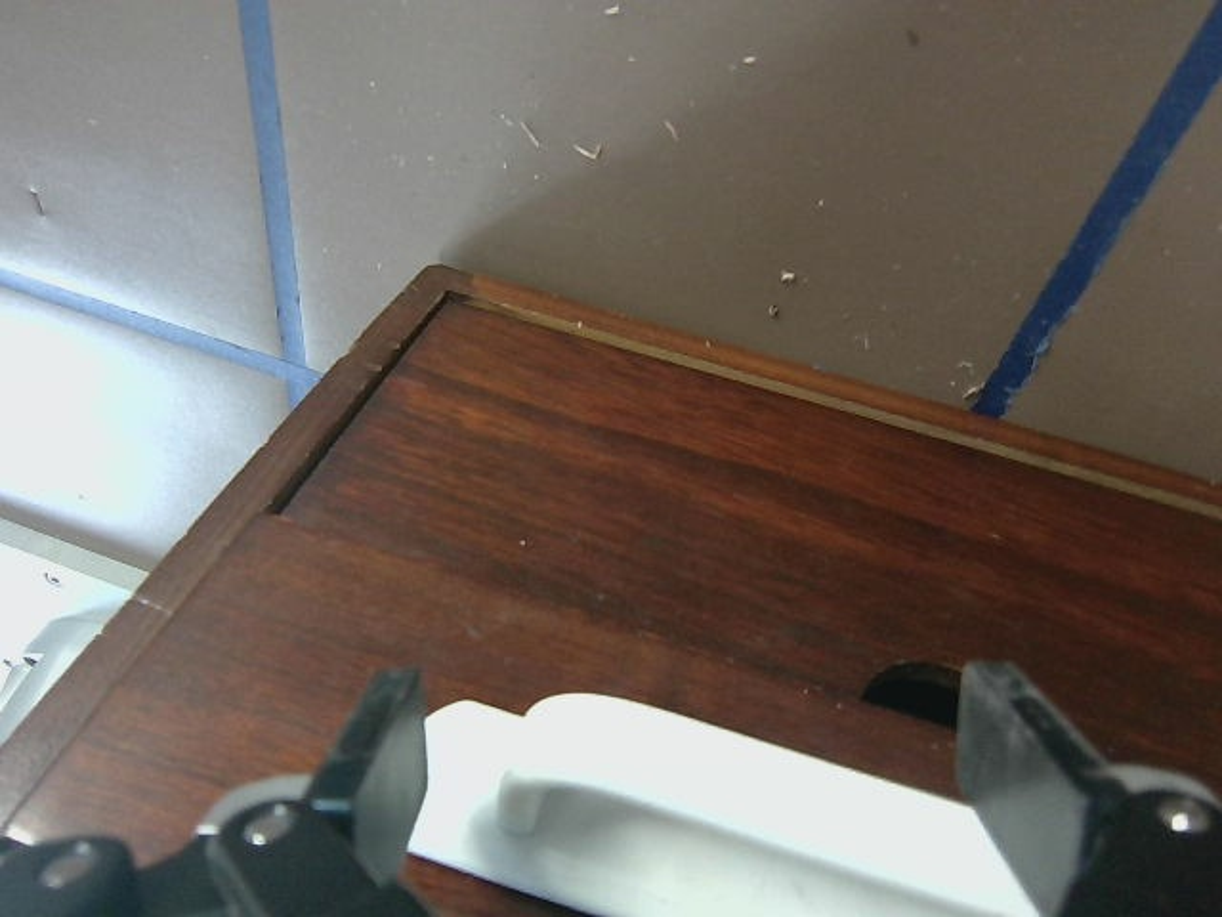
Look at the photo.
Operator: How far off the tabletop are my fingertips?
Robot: ~141 millimeters
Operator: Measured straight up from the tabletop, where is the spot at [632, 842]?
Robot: ~163 millimeters
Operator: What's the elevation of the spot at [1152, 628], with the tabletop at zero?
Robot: ~62 millimeters
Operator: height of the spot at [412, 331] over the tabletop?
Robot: ~39 millimeters
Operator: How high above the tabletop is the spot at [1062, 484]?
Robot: ~19 millimeters
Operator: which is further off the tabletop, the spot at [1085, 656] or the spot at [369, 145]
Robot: the spot at [1085, 656]
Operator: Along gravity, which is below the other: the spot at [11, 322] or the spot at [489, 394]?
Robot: the spot at [11, 322]
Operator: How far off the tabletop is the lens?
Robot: ~231 millimeters
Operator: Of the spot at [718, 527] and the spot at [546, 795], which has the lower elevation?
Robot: the spot at [718, 527]
